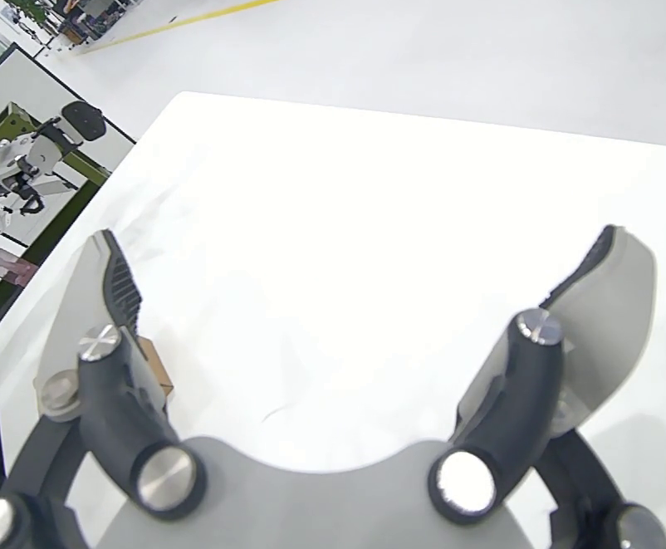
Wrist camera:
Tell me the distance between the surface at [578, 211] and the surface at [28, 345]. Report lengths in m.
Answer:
0.737
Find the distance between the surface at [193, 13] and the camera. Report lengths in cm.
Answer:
318.8
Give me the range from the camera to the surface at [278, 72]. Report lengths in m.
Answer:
1.950
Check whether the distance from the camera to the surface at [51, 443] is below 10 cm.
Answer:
yes
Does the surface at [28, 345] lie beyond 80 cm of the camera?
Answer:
no
